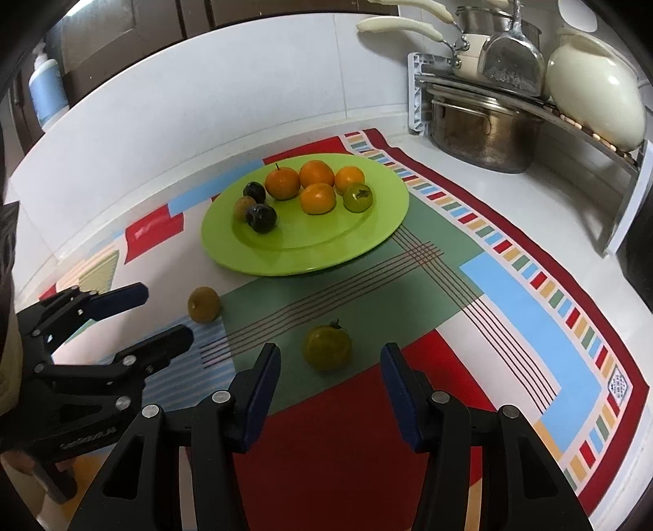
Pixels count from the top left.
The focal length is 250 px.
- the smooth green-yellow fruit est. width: 1.2 in.
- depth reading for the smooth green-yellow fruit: 5.4 in.
